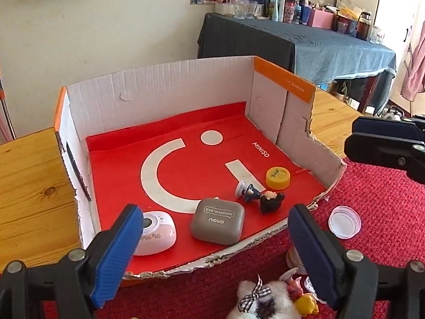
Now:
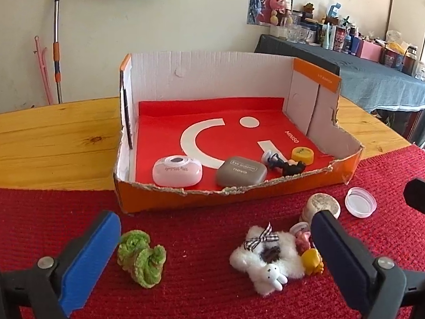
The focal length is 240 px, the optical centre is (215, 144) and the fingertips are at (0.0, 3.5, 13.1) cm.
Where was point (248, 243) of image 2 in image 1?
[241, 305]
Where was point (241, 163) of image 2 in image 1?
[215, 208]
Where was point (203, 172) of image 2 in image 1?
[177, 229]
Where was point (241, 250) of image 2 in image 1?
[237, 313]
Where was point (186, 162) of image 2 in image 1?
[156, 226]
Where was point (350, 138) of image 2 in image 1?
[329, 154]
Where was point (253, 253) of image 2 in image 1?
[249, 313]
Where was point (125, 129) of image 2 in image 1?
[78, 184]
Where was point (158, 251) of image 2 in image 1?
out of view
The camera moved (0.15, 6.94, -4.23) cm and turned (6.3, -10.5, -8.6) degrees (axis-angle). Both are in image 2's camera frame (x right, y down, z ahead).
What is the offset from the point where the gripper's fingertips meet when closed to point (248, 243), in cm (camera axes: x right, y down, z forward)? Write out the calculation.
In image 1: (241, 305)
Lens distortion: too large to triangulate
Estimated depth ≈ 18.3 cm
Right of the camera ≈ 2.7 cm
Down from the camera ≈ 8.1 cm
Offset = (right, down, depth) − fingertips = (2.7, 8.1, 18.3) − (0.0, 3.5, 13.1) = (2.7, 4.6, 5.2) cm
Would closing now pinch that exact spot? no
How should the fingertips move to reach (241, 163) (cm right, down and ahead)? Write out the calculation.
In image 1: (215, 208)
Lens distortion: small
With the camera's turn undone = (215, 208) rotated by (-6.3, 10.5, 8.6) degrees = (248, 241)
Disparity in y = 241 − 163 = 78 px
Pixels from centre = 241 − 144 = 97 px
Depth = (focal length × move down − pixels from centre × move ahead) / disparity = (240 × 6.94 − 97 × (-4.23)) / 78 = (1665.6 − (-410.31)) / 78 = 2075.91 / 78 = 26.6 cm
Right of the camera = (x − centre x) × depth / focal length = (241 − 215) × 26.6 / 240 = 2.9 cm
Down from the camera = (y − centre y) × depth / focal length = (163 − 144) × 26.6 / 240 = 2.1 cm
Offset = (right, down, depth) − fingertips = (2.9, 2.1, 26.6) − (0.0, 3.5, 13.1) = (2.9, -1.4, 13.5) cm
Would closing now pinch that exact spot? no
